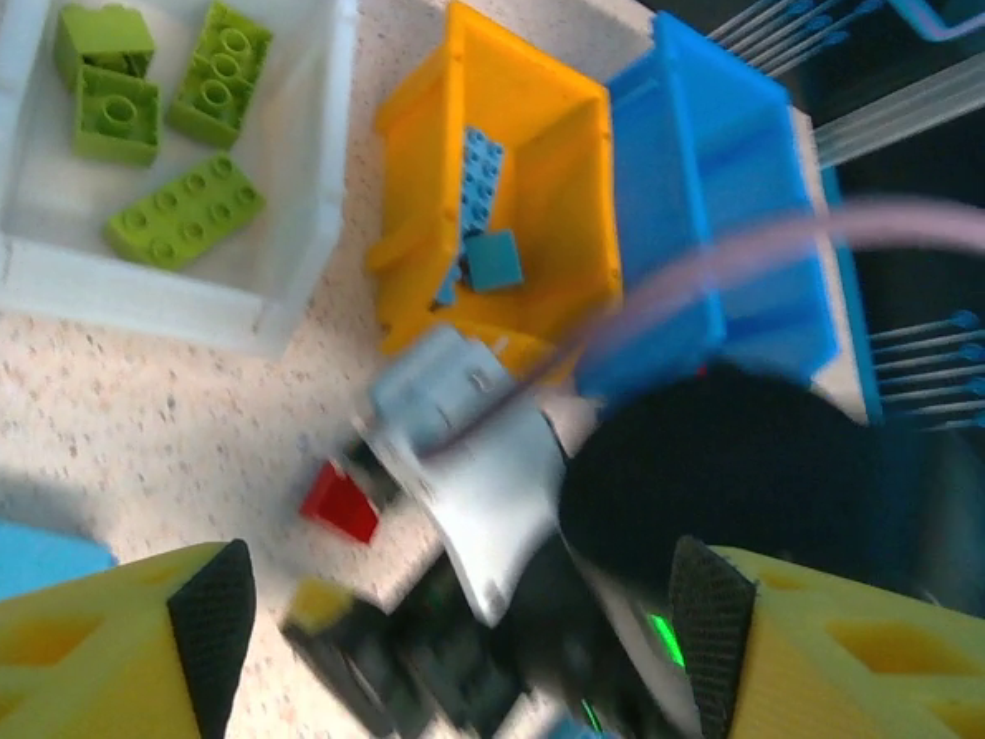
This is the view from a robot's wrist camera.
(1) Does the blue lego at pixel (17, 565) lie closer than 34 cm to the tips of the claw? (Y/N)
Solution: Y
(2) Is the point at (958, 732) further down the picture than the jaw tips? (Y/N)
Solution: Y.
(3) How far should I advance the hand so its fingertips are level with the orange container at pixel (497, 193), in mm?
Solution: 352 mm forward.
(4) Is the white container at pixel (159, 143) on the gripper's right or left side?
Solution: Should be left.
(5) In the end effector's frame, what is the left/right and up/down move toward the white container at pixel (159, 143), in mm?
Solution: The in-plane displacement from the gripper axis to the white container at pixel (159, 143) amounts to 133 mm to the left and 23 mm up.
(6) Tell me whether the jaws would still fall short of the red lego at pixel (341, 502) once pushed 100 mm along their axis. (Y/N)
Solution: Y
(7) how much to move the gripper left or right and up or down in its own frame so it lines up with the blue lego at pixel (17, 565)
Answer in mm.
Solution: To center the blue lego at pixel (17, 565) on the tool axis, the gripper moves 146 mm to the left and 88 mm down.
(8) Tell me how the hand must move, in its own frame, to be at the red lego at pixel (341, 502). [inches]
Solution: Using the gripper's own axes, the move from the fingertips to the red lego at pixel (341, 502) is 2.2 in to the left, 4.9 in down and 6.2 in forward.
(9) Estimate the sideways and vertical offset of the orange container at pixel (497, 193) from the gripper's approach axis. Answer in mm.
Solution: The gripper should go 20 mm to the right and 33 mm down.
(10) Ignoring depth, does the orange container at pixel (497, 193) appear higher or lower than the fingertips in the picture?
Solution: In the picture, the orange container at pixel (497, 193) appears higher than the fingertips.
